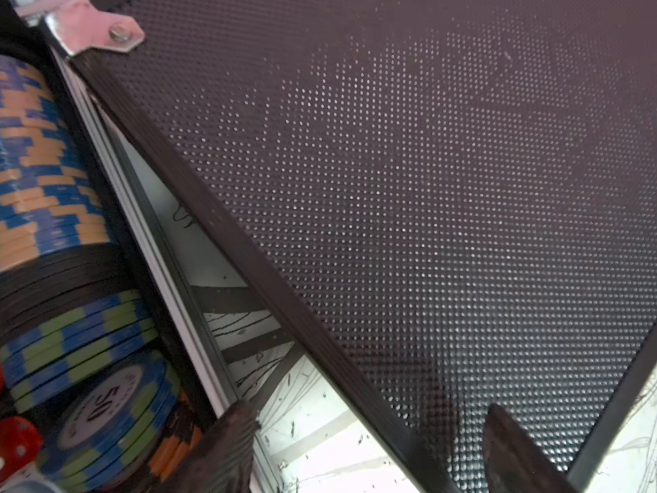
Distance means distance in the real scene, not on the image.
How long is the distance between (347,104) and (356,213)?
0.113 feet

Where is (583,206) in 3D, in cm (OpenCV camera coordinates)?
(9.2, -1.3, 11.8)

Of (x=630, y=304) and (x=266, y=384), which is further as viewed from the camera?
(x=266, y=384)

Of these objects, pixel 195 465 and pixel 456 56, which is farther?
pixel 456 56

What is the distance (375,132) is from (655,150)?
0.380ft

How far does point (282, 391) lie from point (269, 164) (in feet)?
0.302

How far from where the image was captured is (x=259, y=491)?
121 mm

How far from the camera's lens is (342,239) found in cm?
10.6

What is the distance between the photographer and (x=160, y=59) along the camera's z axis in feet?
0.361

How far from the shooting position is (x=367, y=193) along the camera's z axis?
0.110m

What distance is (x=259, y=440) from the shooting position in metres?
0.153

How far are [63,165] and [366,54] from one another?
10.6 cm

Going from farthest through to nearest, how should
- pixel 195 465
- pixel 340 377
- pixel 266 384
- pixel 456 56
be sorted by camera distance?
pixel 266 384, pixel 456 56, pixel 340 377, pixel 195 465

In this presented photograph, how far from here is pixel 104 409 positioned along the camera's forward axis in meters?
0.121

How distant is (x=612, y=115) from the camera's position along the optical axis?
127mm

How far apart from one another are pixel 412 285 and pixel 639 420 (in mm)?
164

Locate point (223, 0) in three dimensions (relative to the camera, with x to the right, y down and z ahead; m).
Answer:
(-0.033, -0.075, 0.116)

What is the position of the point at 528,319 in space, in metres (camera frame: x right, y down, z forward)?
(0.064, 0.022, 0.109)

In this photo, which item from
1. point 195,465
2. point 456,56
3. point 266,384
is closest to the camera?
point 195,465

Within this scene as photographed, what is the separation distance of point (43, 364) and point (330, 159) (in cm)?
9.6

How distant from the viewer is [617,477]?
0.166m

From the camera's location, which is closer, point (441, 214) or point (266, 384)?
point (441, 214)

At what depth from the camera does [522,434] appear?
78mm
